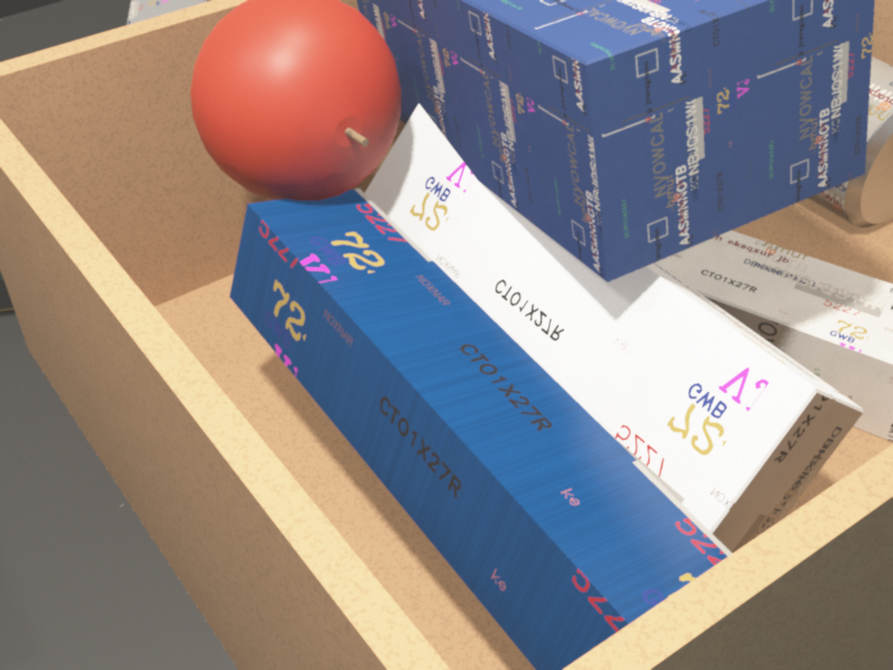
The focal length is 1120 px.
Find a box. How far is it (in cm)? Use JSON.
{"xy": [466, 428], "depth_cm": 30.5}
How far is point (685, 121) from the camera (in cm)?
30.3
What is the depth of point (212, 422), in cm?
25.2
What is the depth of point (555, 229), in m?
0.337
